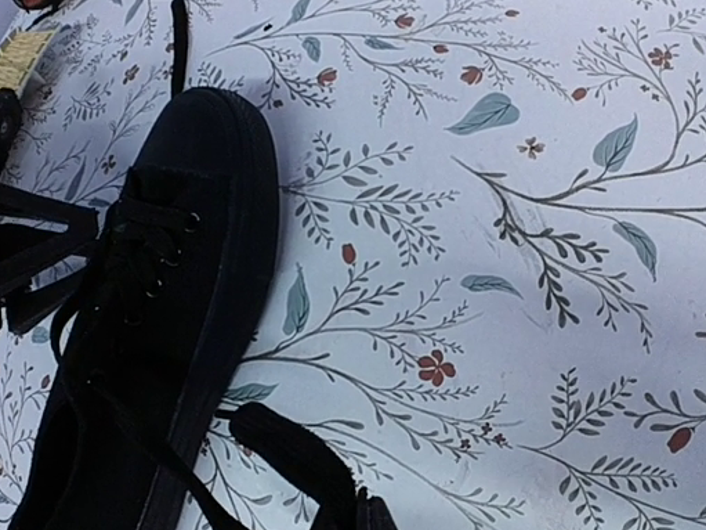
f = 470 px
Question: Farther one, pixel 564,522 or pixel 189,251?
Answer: Pixel 189,251

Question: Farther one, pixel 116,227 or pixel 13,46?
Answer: Pixel 13,46

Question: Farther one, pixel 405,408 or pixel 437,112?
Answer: Pixel 437,112

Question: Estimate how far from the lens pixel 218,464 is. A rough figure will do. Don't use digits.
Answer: Twenty centimetres

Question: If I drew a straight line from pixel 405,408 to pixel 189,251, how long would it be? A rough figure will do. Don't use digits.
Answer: Eleven centimetres

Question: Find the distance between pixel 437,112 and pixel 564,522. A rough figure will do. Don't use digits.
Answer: Eighteen centimetres

